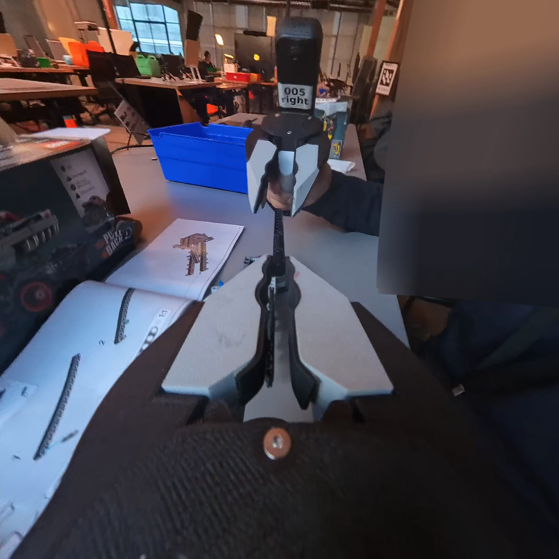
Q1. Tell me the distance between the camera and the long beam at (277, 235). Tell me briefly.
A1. Somewhere near 17.3cm.

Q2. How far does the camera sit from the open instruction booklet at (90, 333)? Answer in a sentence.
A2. I'd say 22.3cm.

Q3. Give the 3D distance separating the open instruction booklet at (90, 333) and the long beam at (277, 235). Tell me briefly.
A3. approx 20.3cm

